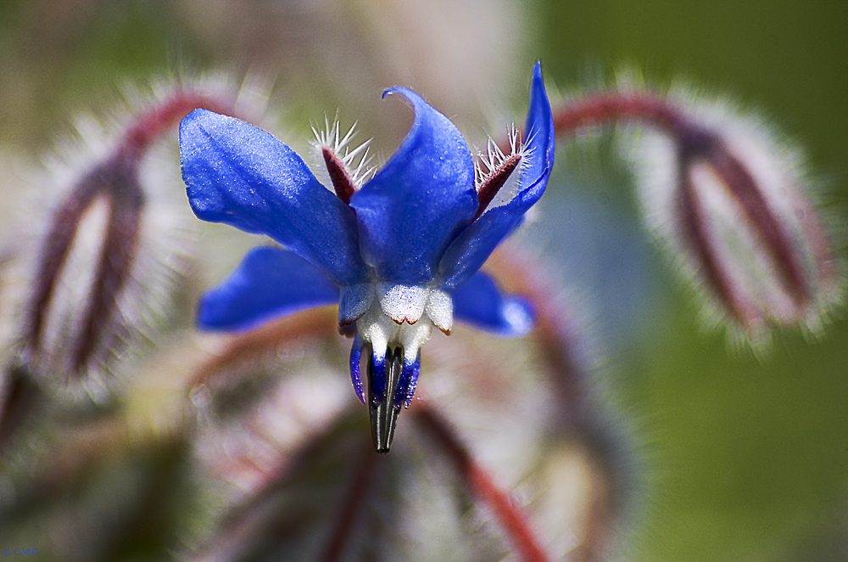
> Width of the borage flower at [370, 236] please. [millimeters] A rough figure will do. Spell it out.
twenty millimetres
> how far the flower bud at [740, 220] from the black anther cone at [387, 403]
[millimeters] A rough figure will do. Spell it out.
thirty millimetres
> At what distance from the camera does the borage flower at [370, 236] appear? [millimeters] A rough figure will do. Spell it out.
eighty-two millimetres
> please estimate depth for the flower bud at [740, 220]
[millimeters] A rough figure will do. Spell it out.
ninety-nine millimetres
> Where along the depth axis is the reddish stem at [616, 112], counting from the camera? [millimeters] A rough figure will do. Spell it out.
one hundred millimetres
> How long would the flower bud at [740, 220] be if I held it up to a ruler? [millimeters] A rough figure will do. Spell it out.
seventeen millimetres
